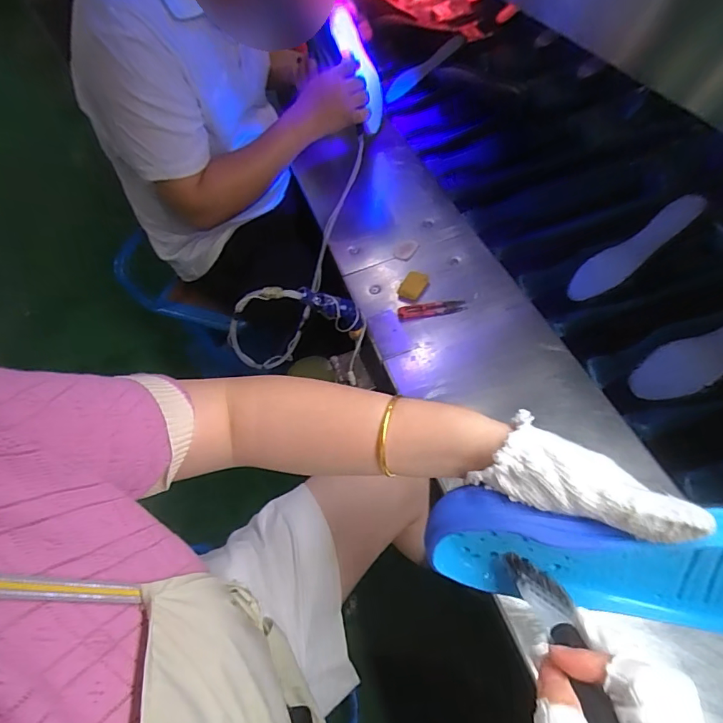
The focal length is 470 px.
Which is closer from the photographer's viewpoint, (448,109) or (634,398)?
(634,398)

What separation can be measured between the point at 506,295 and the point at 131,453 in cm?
59.2

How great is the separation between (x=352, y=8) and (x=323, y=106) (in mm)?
993

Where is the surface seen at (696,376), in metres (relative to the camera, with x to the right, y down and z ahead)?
(0.439, 0.022, 0.610)

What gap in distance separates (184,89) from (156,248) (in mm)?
381

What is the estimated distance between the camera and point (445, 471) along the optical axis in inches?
12.73

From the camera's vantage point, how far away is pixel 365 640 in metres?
1.042

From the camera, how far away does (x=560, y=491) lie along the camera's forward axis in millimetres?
273

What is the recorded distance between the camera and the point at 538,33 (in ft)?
4.214

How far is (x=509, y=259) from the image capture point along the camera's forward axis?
2.824 ft

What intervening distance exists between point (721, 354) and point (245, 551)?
63.6 centimetres

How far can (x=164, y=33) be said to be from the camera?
28.88 inches

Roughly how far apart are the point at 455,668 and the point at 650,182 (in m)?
1.052

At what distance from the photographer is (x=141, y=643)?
23.1 cm

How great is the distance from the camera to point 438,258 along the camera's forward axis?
79.6cm

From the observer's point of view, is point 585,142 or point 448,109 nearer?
point 585,142

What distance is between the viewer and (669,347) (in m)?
0.642

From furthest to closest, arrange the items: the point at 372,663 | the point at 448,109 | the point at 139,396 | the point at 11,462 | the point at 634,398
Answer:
the point at 448,109 > the point at 372,663 > the point at 634,398 > the point at 139,396 > the point at 11,462

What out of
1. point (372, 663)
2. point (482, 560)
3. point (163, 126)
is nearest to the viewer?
point (482, 560)

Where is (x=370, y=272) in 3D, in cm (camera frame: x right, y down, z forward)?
(1.5, -14.8, 80.0)

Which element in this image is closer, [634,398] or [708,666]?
[708,666]

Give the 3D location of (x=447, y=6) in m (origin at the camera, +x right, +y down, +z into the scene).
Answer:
(0.290, -1.188, 1.645)

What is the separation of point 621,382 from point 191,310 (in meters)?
0.954
